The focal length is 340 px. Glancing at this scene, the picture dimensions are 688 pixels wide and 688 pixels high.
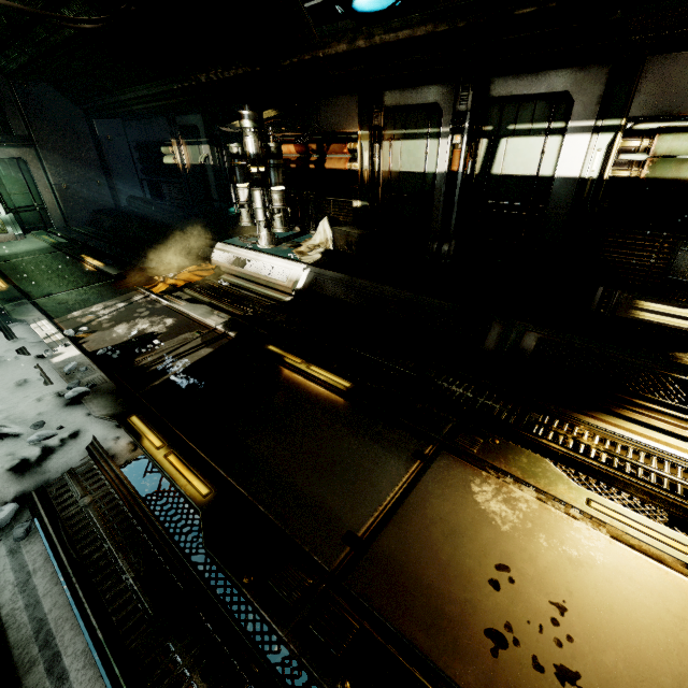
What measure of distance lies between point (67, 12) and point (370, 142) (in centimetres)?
539

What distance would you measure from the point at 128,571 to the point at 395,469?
195 centimetres

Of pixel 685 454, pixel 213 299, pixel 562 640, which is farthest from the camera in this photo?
pixel 213 299

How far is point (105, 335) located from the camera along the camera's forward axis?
195 inches

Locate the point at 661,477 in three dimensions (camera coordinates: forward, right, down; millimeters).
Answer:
(2717, 2509, 1057)

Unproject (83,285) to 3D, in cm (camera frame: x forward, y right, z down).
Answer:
(680, -515, -116)

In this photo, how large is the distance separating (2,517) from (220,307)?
3804 millimetres

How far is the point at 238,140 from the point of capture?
9.96 meters

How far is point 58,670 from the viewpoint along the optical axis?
1.79 meters

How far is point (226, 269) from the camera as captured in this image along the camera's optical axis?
7.26 metres

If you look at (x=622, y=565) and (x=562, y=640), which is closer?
(x=562, y=640)

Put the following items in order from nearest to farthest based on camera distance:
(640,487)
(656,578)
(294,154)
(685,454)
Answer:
1. (656,578)
2. (640,487)
3. (685,454)
4. (294,154)

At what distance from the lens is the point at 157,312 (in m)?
5.62

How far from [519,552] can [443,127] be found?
5.81 meters

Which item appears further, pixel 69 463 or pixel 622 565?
pixel 69 463

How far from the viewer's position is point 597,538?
231cm

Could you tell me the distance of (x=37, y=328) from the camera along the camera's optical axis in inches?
201

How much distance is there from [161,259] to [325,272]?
4.73m

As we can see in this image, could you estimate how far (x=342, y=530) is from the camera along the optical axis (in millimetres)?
2398

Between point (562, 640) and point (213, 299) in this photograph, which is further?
point (213, 299)

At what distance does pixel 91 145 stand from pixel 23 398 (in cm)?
1192

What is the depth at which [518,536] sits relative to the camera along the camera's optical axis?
7.66 feet

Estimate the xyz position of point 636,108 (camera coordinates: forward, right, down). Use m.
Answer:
(4.05, 3.45, -2.78)
